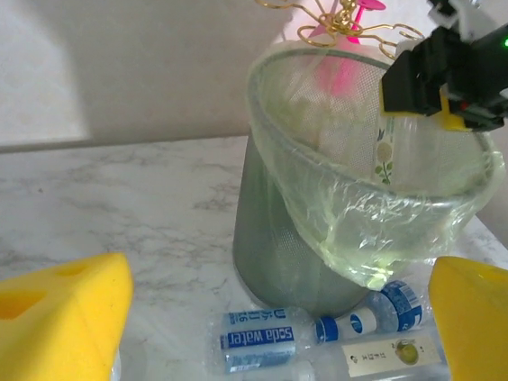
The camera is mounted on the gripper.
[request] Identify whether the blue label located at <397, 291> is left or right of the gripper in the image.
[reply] I'd say right.
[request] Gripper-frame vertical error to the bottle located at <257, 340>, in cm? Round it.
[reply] For the arm to point straight at the bottle located at <257, 340>, its up/down shift in the end effector's frame is 29 centimetres down.
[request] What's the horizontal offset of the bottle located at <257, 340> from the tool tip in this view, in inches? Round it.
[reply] Roughly 1 inch left for the bottle located at <257, 340>.
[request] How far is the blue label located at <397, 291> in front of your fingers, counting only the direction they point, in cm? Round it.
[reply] 26 centimetres ahead.
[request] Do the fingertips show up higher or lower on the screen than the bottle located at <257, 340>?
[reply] In the image, the fingertips appear higher than the bottle located at <257, 340>.
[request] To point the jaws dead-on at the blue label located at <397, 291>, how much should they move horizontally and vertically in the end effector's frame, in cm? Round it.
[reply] In the gripper frame, pointing the fingers straight at the blue label located at <397, 291> calls for a shift of 16 centimetres to the right and 31 centimetres down.
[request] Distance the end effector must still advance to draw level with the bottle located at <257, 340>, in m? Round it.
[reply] 0.17 metres along the approach axis.
